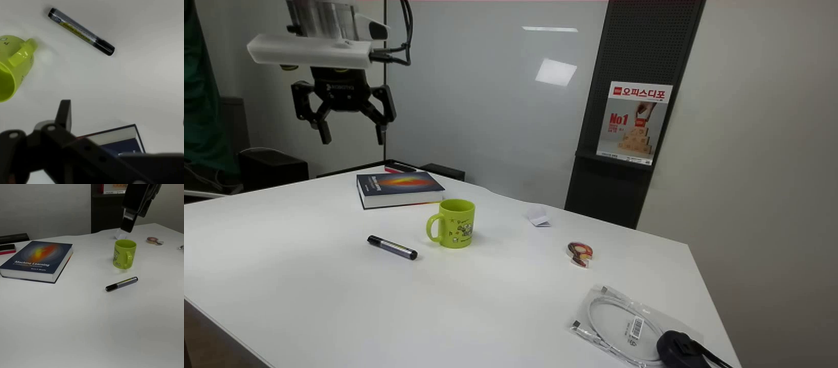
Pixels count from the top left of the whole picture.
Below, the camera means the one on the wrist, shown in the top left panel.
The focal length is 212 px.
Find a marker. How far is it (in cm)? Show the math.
Position in the image: (81, 31)
Edges: (49, 11), (113, 53)
Size in pixels = sqrt((113 - 49)^2 + (53 - 11)^2) = 77 px
Physical size ≈ 12.8 cm
Depth = focal length * physical size / size in pixels = 212 * 12.8 / 77 = 35.2 cm
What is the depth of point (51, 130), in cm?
11.3
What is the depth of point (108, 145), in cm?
46.8
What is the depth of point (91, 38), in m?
0.362
